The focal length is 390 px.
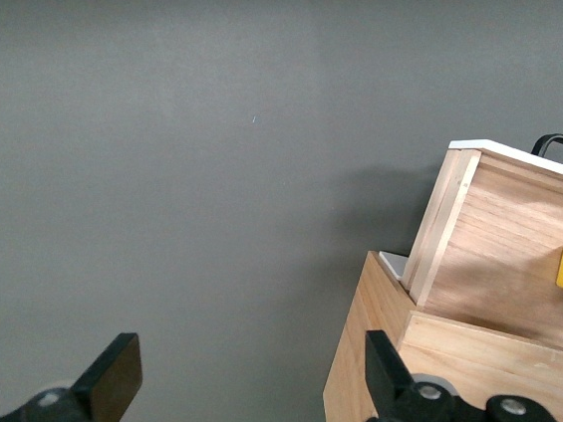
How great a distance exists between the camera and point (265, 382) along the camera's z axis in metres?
0.632

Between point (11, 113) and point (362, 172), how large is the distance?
1.675ft

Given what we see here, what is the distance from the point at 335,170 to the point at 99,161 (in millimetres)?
343

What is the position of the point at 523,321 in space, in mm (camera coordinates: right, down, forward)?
(292, 134, 464)

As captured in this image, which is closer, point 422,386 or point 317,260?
point 422,386

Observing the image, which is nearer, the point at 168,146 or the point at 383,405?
the point at 383,405

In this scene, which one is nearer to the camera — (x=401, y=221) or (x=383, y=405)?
(x=383, y=405)

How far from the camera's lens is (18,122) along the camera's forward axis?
0.549 m

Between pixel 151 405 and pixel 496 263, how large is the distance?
1.891ft

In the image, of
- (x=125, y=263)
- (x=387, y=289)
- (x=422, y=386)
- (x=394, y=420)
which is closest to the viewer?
(x=394, y=420)

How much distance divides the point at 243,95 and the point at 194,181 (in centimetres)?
14.2

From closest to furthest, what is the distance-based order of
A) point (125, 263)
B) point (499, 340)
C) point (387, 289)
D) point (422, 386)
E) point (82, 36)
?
point (422, 386) → point (499, 340) → point (387, 289) → point (82, 36) → point (125, 263)

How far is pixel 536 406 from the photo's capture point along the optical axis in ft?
0.318

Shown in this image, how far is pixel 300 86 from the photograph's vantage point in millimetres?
532

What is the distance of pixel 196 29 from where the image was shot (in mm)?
519

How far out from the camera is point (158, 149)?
1.817 feet

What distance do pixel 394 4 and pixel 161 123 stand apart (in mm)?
354

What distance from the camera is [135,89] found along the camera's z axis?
0.536 metres

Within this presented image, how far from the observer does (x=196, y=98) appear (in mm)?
538

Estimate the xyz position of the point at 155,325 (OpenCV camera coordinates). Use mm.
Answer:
(-201, 184, 614)

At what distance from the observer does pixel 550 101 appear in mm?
529

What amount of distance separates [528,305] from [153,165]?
20.59 inches

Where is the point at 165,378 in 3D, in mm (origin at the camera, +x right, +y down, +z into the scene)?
(-192, 278, 635)
